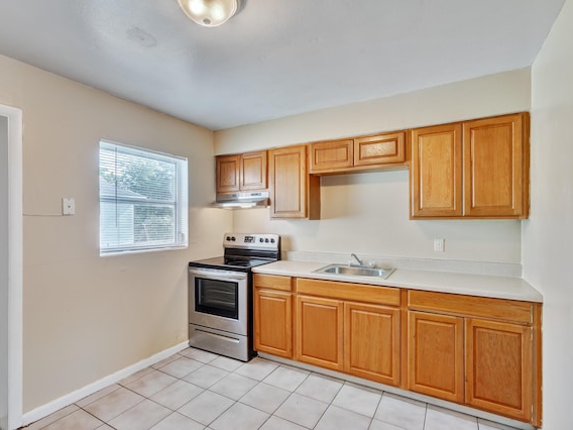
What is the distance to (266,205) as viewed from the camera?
3268 mm

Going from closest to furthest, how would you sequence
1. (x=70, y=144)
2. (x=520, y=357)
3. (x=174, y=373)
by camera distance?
(x=520, y=357)
(x=70, y=144)
(x=174, y=373)

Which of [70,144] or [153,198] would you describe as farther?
[153,198]

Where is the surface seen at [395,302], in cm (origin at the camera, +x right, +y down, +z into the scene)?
(83, 66, 227)

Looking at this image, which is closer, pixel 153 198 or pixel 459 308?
pixel 459 308

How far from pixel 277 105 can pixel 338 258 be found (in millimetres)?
1639

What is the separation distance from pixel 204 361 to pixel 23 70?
2733 mm

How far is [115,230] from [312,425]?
221 centimetres

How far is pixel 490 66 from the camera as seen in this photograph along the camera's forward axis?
2.08 meters

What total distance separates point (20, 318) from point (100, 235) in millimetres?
760

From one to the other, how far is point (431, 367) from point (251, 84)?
2518 mm

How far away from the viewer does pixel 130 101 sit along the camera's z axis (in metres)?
2.68

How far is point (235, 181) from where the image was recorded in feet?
11.5

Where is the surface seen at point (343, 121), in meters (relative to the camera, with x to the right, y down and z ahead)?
(0.53, -0.87, 2.80)

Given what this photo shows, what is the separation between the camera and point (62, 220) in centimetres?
220

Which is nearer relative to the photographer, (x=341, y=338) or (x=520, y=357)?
(x=520, y=357)

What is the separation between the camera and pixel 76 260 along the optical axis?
2.28 metres

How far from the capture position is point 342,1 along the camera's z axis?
4.75 ft

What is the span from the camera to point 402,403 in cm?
223

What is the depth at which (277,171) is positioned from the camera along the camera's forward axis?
3187 millimetres

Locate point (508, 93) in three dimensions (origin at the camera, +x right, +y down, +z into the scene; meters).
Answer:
(1.59, -0.87, 2.14)

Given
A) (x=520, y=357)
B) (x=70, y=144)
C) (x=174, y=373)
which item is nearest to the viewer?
(x=520, y=357)

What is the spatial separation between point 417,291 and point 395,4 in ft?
5.92
